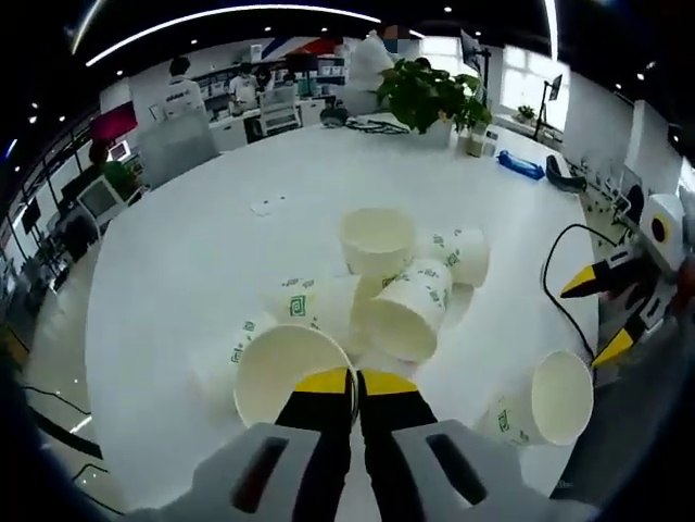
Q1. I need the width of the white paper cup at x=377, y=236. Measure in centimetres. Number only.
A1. 6.4

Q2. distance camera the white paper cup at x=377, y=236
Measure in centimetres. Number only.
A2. 20.4

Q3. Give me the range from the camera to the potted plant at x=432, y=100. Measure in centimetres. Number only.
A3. 53.0

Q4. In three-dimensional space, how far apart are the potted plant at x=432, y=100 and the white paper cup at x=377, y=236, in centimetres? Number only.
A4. 59.9

